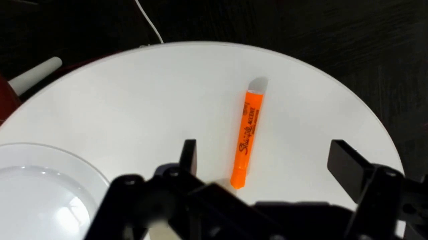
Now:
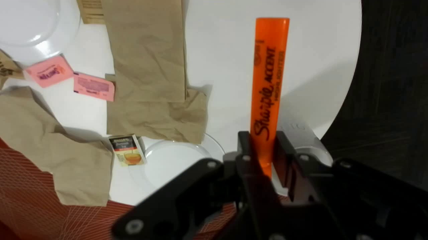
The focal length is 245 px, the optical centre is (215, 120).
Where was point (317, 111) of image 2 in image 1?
out of view
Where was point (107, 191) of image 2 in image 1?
out of view
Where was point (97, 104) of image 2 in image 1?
out of view
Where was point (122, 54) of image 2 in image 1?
out of view
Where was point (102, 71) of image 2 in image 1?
out of view
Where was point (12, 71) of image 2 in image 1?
out of view
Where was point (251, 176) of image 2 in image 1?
on the gripper
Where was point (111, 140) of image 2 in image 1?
out of view
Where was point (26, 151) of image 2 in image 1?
out of view
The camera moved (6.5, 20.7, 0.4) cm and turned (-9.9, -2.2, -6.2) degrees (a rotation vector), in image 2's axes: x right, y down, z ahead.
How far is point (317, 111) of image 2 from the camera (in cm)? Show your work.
In image 1: out of view, so can't triangulate
Depth by eye: about 42.2 cm
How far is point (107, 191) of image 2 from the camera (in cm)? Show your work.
In image 1: out of view, so can't triangulate
Depth by eye: about 50.2 cm
